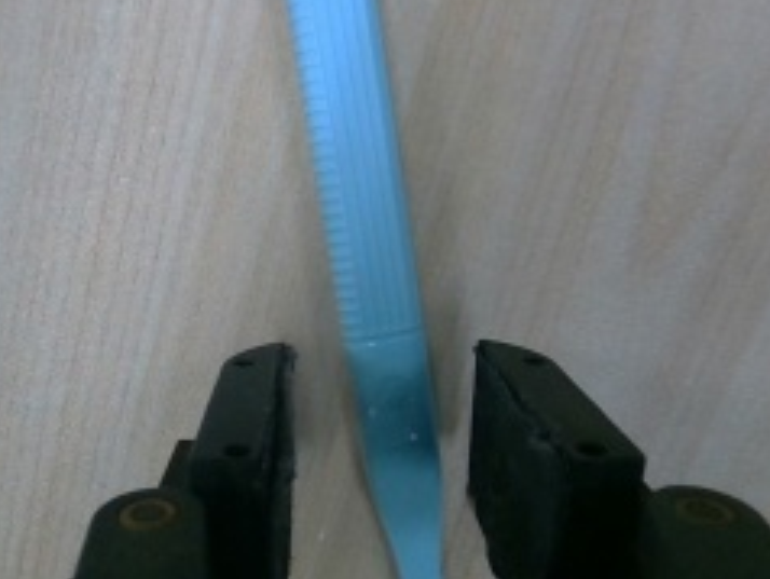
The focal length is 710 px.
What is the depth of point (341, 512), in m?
0.123
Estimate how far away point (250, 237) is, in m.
0.110
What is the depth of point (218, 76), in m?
0.103
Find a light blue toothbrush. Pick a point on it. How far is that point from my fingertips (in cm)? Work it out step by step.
Where the fingertips would meet: pixel (386, 396), depth ≈ 11.4 cm
Light blue toothbrush: pixel (376, 266), depth ≈ 10.7 cm
Forward = object depth - fingertip depth = 10.7 - 11.4 = -0.7 cm
Right of the fingertips ≈ -0.2 cm
Down from the fingertips ≈ -2.0 cm
Total distance = √(forward² + right² + down²) = √((-0.7)² + (-0.2)² + (-2.0)²) = 2.1 cm
